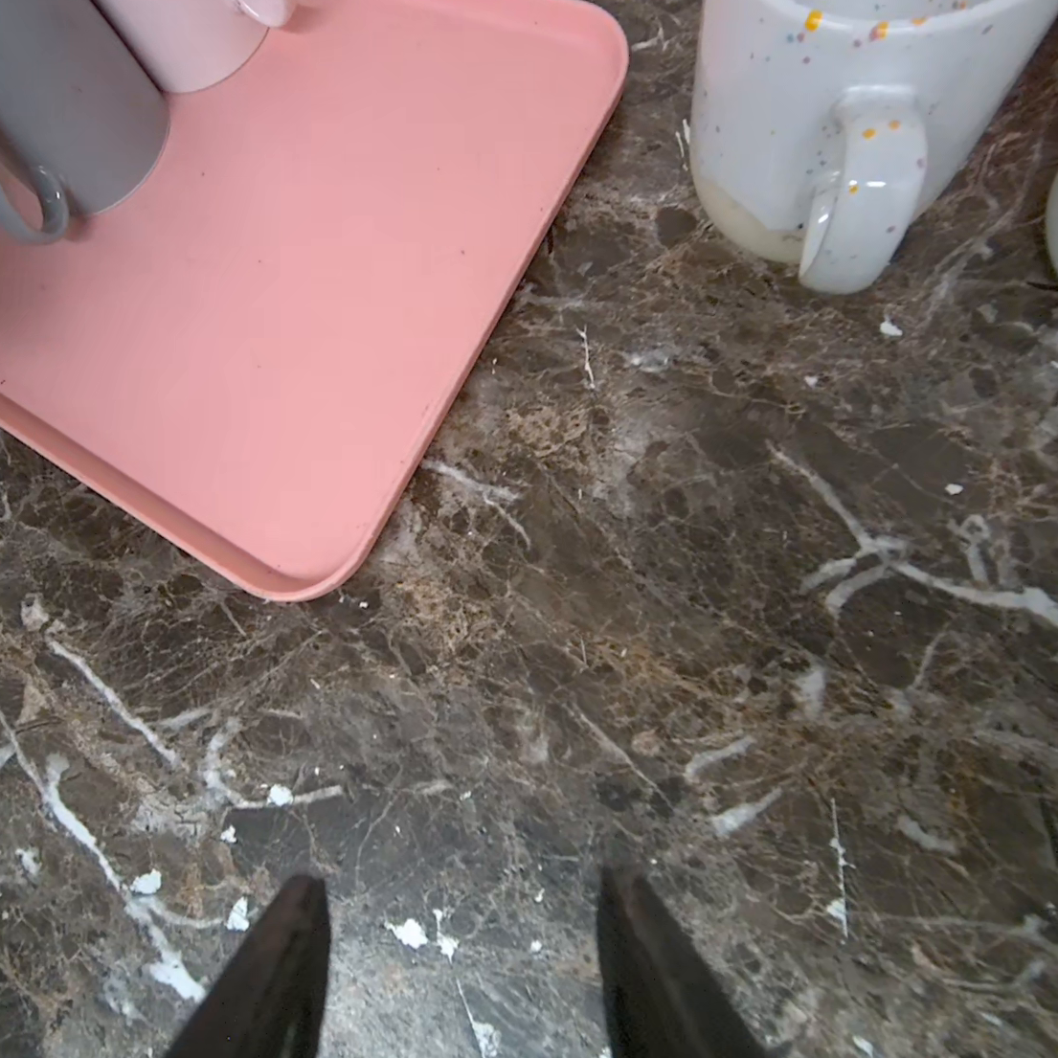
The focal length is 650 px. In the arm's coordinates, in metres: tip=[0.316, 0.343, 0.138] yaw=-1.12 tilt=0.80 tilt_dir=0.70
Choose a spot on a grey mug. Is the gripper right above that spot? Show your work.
Grey mug: at (27, 68)
Where the gripper would land: (550, 822)
Offset right in the picture ≈ -0.204 m
Offset up in the picture ≈ 0.285 m
Picture right, in the arm's axes = (cos(yaw), sin(yaw)) = (cos(-1.12), sin(-1.12)) = (0.436, -0.900)
Picture up, in the arm's axes = (-sin(yaw), cos(yaw)) = (0.900, 0.436)
Move = offset right · picture right + offset up · picture up = -0.204 · (0.436, -0.900) + 0.285 · (0.900, 0.436) = (0.168, 0.308) m
Target = tip + move = (0.316, 0.343) + (0.168, 0.308) = (0.484, 0.651) m
Distance to move = √(0.168² + 0.308²) = 0.351 m
Lined up (within 0.02 m)? 0.351 ≥ 0.02, so no
